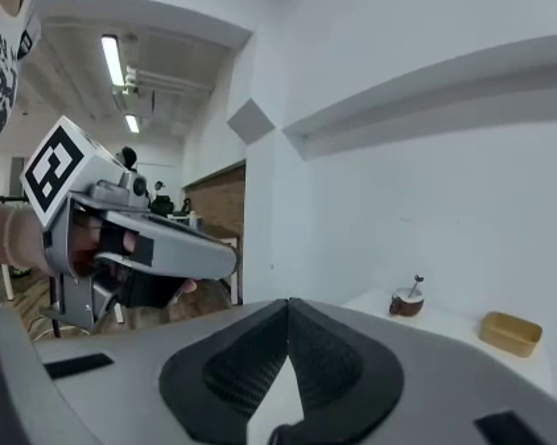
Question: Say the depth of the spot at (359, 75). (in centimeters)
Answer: 58.7 cm.

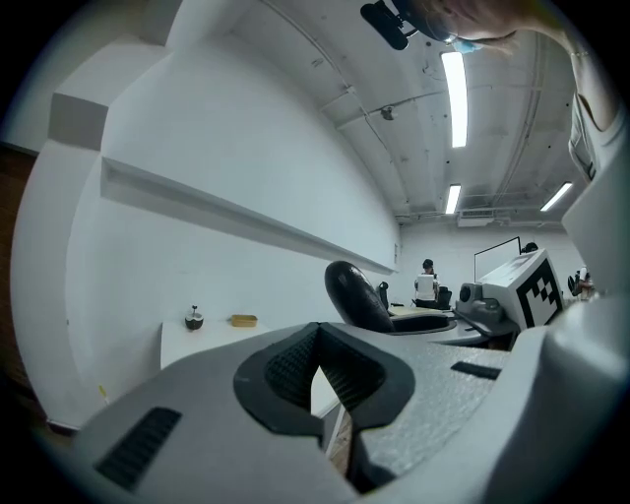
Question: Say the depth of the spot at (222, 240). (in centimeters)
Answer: 89.5 cm.

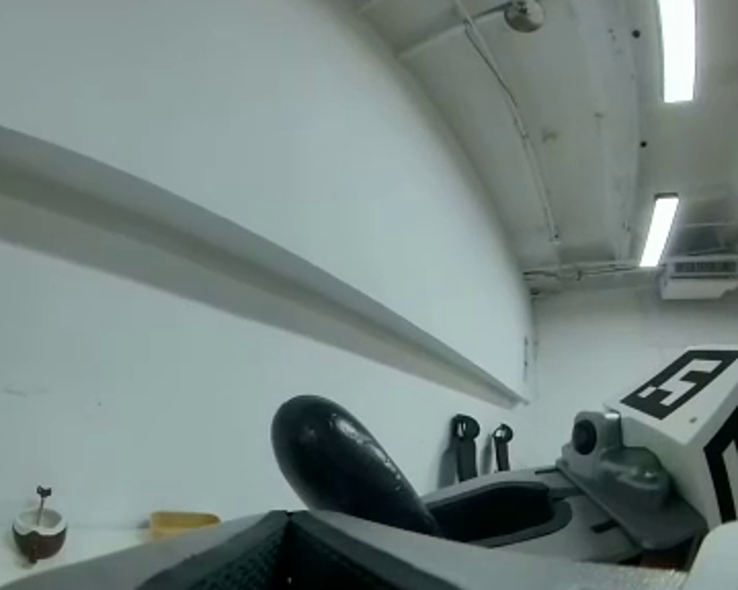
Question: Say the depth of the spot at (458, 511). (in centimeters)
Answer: 15.1 cm.

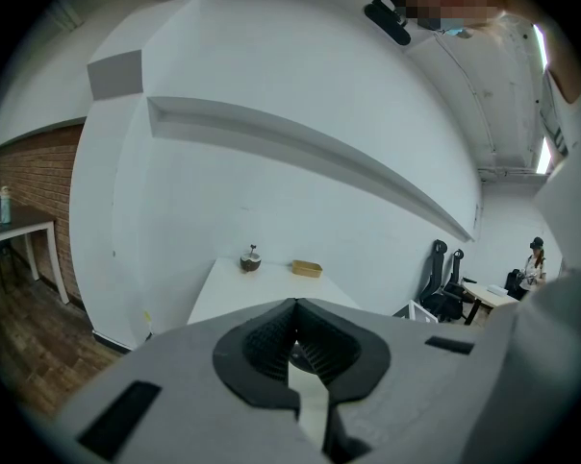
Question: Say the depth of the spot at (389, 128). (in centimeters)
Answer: 74.6 cm.

